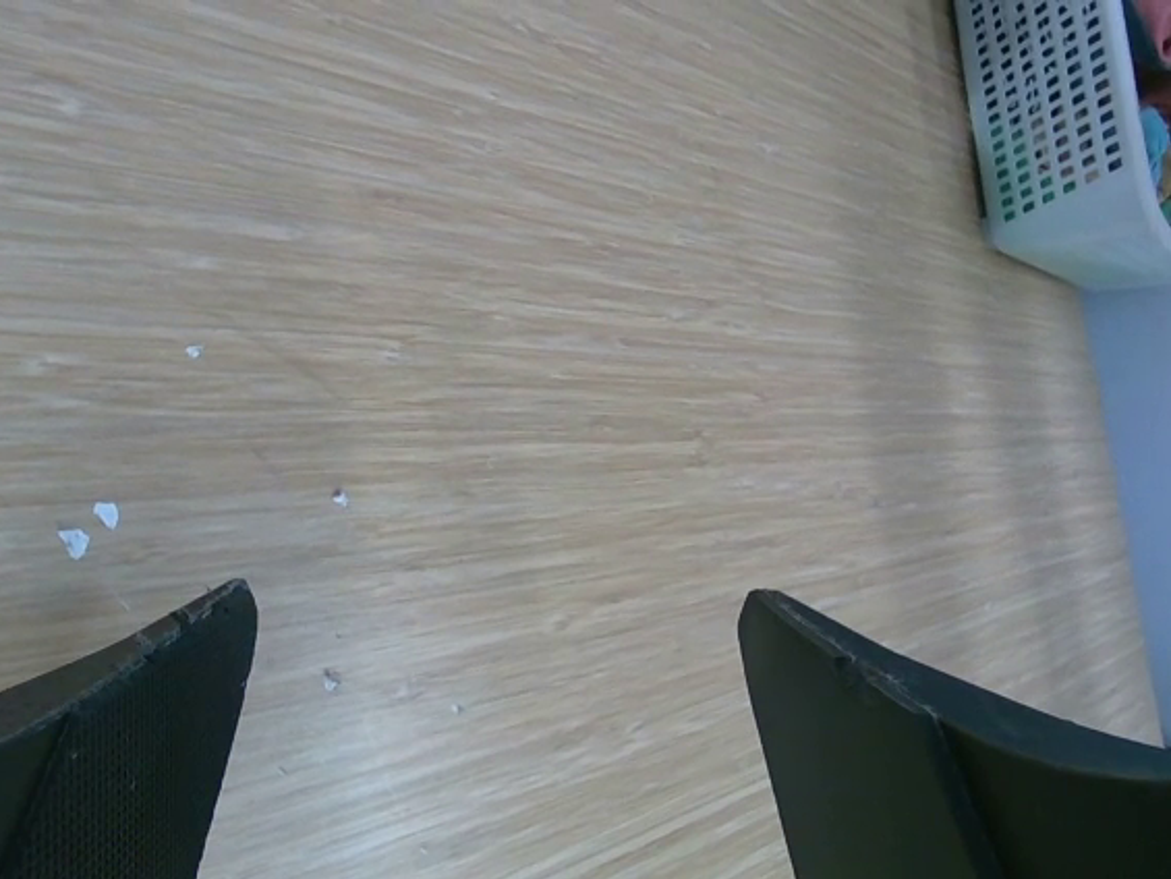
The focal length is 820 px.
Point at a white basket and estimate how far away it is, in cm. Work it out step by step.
Pixel: (1047, 63)
Endpoints: (978, 155), (1140, 130)
Size in pixels = √((1140 − 978)² + (155 − 130)²) = 164 px
Real size ≈ 10.5 cm
Depth = focal length × real size / size in pixels = 820 × 10.5 / 164 = 52.5 cm
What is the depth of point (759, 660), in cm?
14.0
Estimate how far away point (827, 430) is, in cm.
41.9
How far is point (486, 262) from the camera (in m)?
0.297
